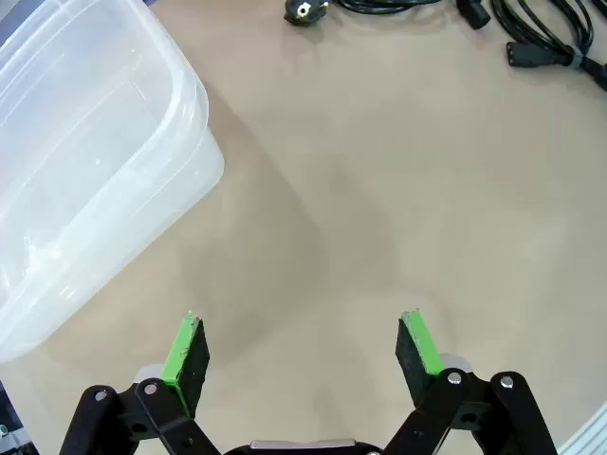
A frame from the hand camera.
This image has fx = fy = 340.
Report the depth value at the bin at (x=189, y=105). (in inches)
6.0

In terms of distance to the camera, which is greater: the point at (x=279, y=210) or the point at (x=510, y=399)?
point at (x=279, y=210)

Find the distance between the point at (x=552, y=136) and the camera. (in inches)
9.2

